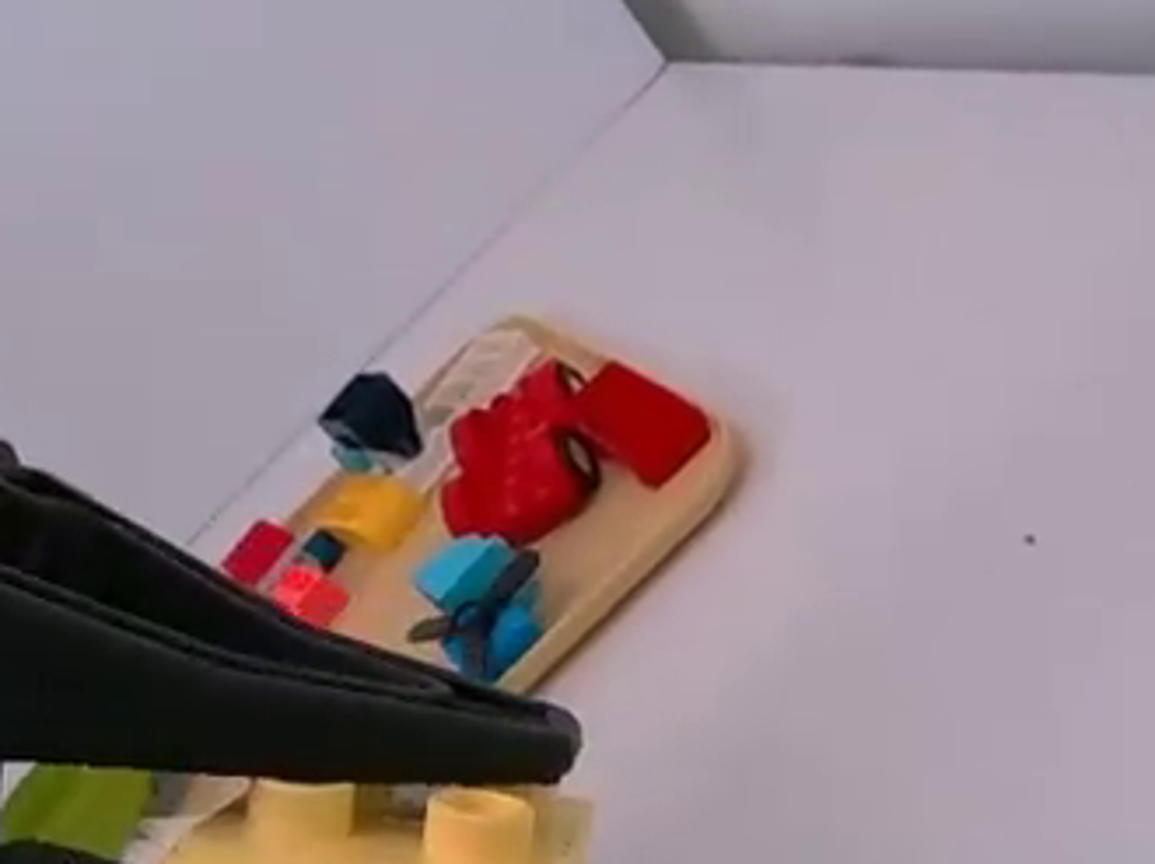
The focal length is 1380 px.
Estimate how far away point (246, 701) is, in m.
0.115
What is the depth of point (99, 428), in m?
0.759
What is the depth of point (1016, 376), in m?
0.426
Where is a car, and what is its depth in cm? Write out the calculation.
Pixel: (530, 466)
Edge pixels: (441, 517), (575, 427)
Apparent span = √((575 - 441)² + (517 - 427)²) = 161 px
Actual span ≈ 6.5 cm
Distance = focal length × actual span / apparent span = 1380 × 6.5 / 161 = 55.7 cm
